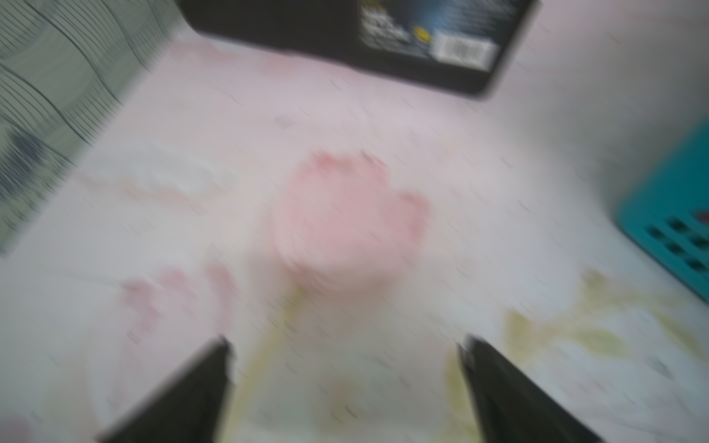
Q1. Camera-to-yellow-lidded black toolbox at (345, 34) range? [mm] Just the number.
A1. 217

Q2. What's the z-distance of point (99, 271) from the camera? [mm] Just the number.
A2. 175

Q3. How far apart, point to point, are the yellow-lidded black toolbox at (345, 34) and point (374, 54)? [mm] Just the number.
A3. 30

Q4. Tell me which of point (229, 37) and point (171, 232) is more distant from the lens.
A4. point (229, 37)

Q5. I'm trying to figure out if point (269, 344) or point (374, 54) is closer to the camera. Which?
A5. point (269, 344)

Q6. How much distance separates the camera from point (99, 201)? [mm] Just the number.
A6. 200

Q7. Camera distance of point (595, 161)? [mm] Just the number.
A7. 189

